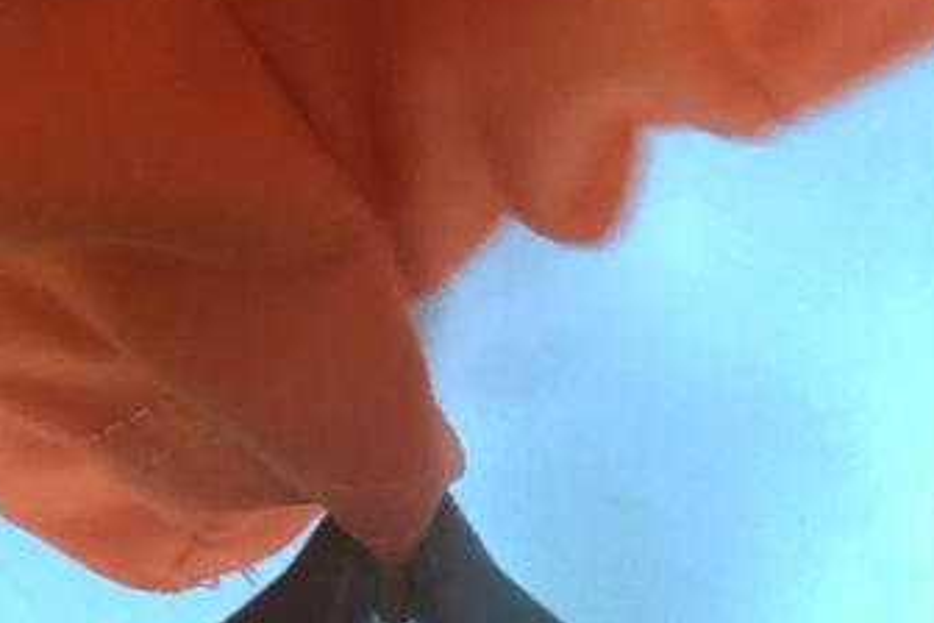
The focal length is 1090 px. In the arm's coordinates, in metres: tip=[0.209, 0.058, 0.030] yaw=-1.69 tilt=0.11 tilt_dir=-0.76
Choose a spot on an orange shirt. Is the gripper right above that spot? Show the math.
Orange shirt: at (73, 54)
Spot straight below the gripper: (382, 386)
Gap right in the image: about -0.030 m
Gap up in the image: about 0.065 m
Image right, in the arm's axes = (cos(yaw), sin(yaw)) = (cos(-1.69), sin(-1.69)) = (-0.119, -0.993)
Image up, in the arm's axes = (-sin(yaw), cos(yaw)) = (0.993, -0.119)
Move = gap right * image right + gap up * image up = -0.030 * (-0.119, -0.993) + 0.065 * (0.993, -0.119) = (0.068, 0.022) m
Goal = tip + move = (0.209, 0.058) + (0.068, 0.022) = (0.277, 0.080) m
Length of the move = sqrt(0.068^2 + 0.022^2) = 0.071 m
Lined up (within 0.02 m)? 0.071 >= 0.02, so no
